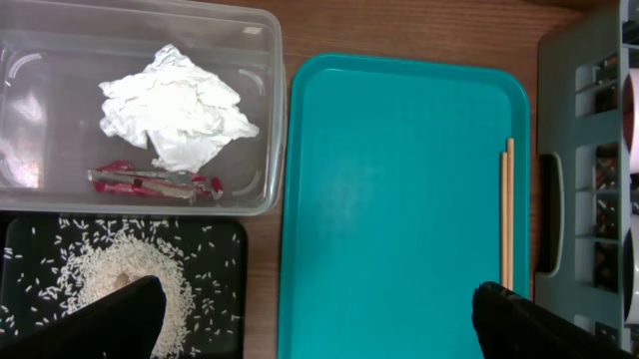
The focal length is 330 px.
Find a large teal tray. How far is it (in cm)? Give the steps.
Location: (404, 124)
Endpoints: (284, 206), (528, 208)
Size in the image = √((528 − 284)² + (208 − 206)²) = 244 px
Physical size ≈ 30.4 cm
Depth = focal length × physical size / size in the image = 330 × 30.4 / 244 = 41.1 cm
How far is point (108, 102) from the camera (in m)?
0.325
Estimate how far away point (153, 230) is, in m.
0.361
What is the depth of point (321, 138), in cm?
39.1
